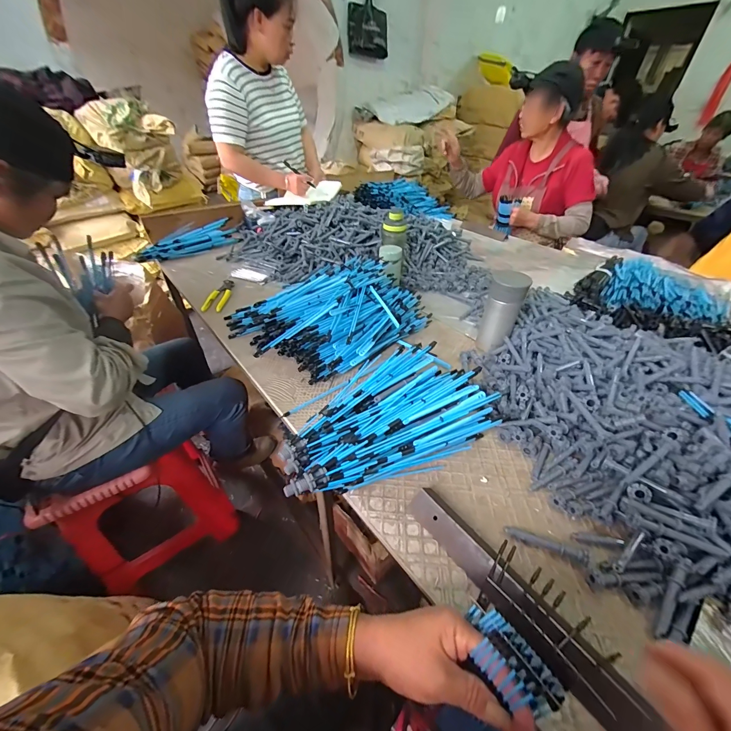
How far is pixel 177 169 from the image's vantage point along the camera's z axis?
5.828ft

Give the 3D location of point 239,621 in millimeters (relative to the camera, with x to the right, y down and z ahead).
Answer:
(-118, 239, 295)

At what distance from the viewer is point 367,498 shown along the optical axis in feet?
1.462

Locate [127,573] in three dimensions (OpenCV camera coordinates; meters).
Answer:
(-0.665, 0.583, 0.885)

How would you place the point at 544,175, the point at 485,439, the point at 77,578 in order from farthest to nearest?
the point at 544,175 > the point at 77,578 > the point at 485,439

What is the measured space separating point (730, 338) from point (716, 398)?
0.940 feet

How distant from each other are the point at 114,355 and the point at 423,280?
78.0cm

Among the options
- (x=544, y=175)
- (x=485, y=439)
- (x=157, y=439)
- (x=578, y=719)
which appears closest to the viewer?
(x=578, y=719)

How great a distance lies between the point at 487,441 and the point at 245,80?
1.375m

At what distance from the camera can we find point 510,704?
0.784 feet

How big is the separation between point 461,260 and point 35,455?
3.881 feet

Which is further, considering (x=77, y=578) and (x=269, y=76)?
(x=269, y=76)

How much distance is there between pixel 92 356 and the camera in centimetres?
55.7

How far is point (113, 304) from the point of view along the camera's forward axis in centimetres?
71.6

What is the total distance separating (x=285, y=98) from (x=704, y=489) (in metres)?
1.614

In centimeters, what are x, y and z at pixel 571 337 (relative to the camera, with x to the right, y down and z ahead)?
(40.7, -5.5, 62.5)

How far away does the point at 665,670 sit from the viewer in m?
0.205

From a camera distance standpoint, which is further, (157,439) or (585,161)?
(585,161)

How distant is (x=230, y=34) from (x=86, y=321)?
3.616 ft

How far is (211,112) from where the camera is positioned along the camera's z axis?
1.055m

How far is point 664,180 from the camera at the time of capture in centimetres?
155.2

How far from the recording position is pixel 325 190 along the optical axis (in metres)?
1.271

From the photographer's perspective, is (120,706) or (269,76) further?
(269,76)
